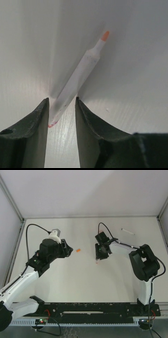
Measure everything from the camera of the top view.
whats the distance to the white pen at (78, 77) from the gripper fingers -> 2.8 cm
